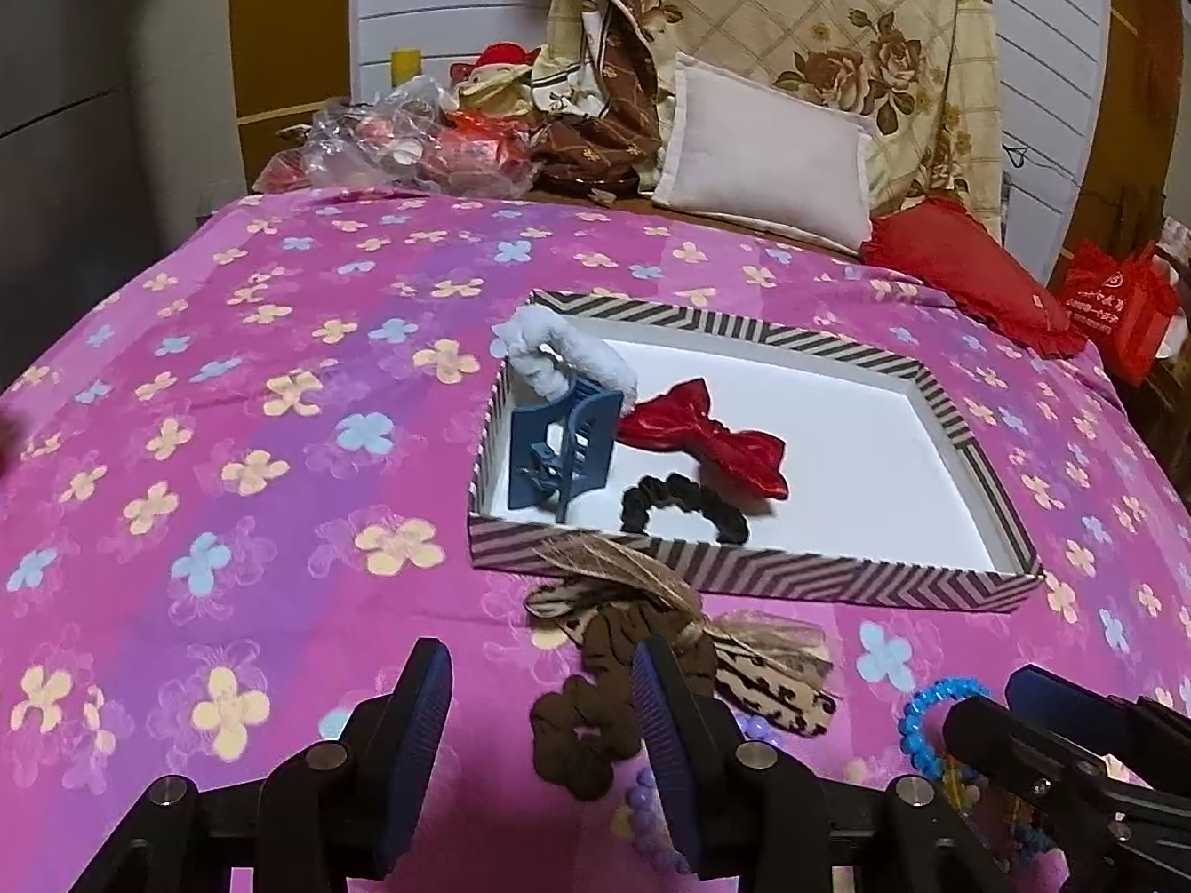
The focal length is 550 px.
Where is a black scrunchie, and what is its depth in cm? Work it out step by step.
Position in the image: (685, 498)
Endpoints: (622, 500), (743, 514)
Apparent span = √((743 − 622)² + (514 − 500)²) = 122 px
True span ≈ 6.2 cm
Depth = focal length × true span / apparent span = 550 × 6.2 / 122 = 28.0 cm
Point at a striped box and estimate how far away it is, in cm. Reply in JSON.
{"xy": [757, 577], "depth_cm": 23.5}
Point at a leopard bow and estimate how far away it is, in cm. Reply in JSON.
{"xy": [757, 670], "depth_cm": 19.6}
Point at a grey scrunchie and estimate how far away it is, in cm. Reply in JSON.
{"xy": [571, 359], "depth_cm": 29.2}
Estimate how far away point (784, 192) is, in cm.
74.8
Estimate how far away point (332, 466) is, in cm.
29.7
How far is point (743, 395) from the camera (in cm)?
36.1
